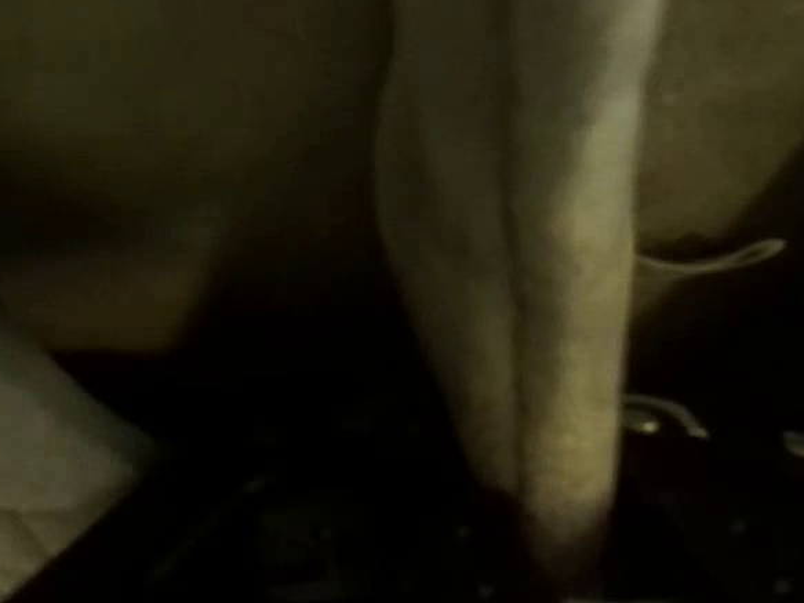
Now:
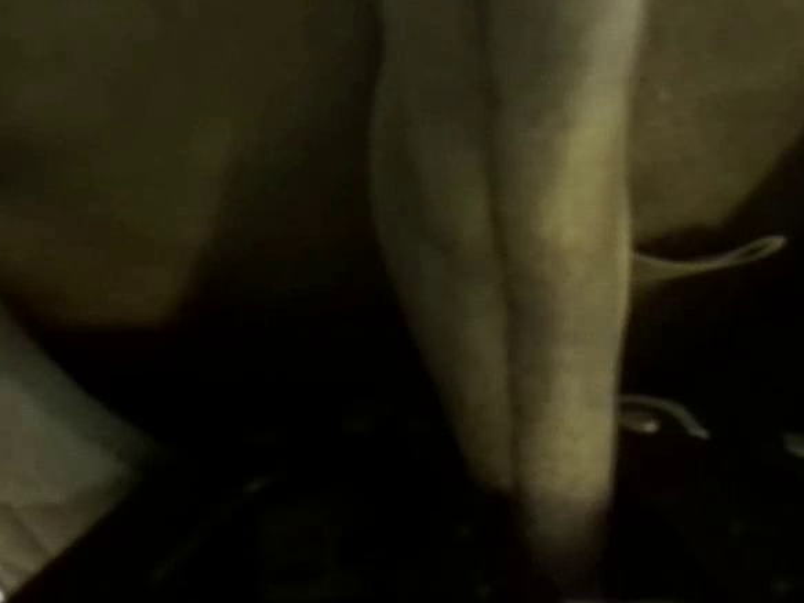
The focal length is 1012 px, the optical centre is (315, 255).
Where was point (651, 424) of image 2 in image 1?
on the gripper
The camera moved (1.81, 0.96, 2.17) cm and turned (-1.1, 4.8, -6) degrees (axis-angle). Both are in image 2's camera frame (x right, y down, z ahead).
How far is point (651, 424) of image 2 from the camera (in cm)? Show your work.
In image 1: it moves with the camera, so can't triangulate
Depth by eye ≈ 12.7 cm
